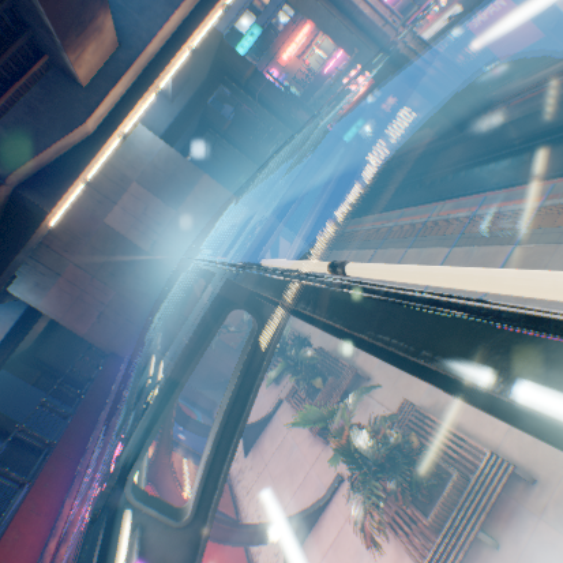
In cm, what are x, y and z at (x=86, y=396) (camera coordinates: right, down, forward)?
(-792, 460, 1802)

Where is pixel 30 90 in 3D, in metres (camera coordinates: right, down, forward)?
(-8.94, -6.86, 15.34)

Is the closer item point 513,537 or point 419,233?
point 513,537

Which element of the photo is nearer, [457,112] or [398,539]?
[398,539]

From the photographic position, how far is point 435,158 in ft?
79.5

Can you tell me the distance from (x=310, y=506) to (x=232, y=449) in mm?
9543

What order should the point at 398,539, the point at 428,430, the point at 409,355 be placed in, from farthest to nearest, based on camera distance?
the point at 428,430, the point at 398,539, the point at 409,355

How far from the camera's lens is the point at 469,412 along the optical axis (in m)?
10.5

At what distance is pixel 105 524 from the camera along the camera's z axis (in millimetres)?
4298

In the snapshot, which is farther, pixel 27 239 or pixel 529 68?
pixel 529 68

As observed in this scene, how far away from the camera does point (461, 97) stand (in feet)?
66.6

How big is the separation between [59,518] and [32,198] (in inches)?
465

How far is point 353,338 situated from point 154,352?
33.1 feet

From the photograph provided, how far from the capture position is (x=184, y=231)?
26.9 meters

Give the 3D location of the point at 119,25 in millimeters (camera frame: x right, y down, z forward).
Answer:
(-6035, -9595, 15883)

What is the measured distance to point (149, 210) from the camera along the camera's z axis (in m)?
26.3

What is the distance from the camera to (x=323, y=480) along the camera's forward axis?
45.2 ft

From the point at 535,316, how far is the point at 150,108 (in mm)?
32275

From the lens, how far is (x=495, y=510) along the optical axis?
8.59 metres

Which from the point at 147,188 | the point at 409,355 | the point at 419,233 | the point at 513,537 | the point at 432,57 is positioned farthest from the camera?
the point at 147,188

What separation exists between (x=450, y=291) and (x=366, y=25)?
13016mm

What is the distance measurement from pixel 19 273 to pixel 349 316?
90.7 feet

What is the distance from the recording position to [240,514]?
16809 millimetres
